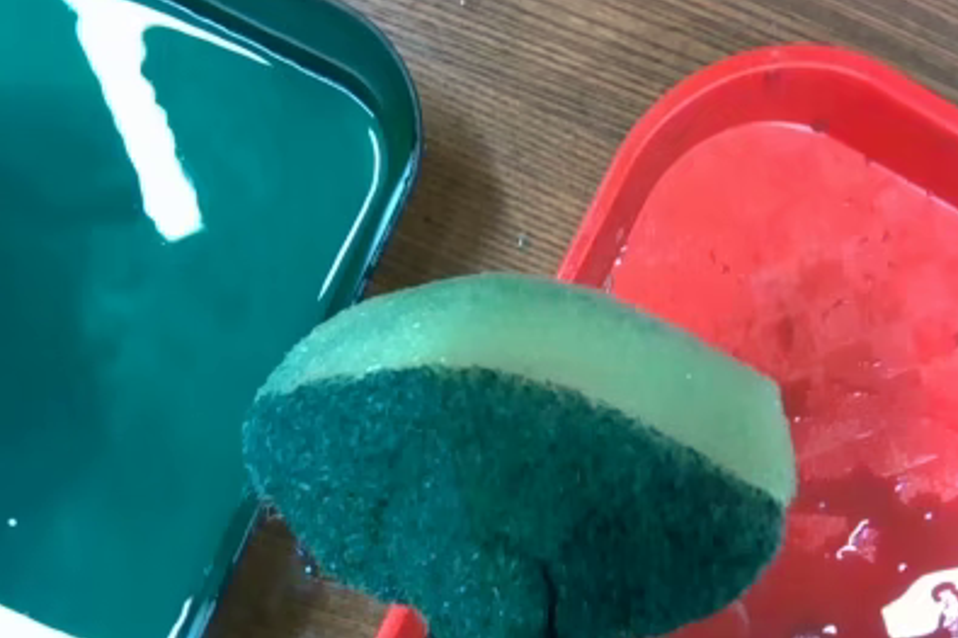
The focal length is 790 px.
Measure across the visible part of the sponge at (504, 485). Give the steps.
Actual size ≈ 3.8 cm
Edge pixels: (406, 602), (649, 315)
Size in pixels = √((649 - 406)² + (602 - 315)²) = 376 px
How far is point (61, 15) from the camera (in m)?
0.173
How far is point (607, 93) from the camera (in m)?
0.191
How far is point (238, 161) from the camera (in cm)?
18.1
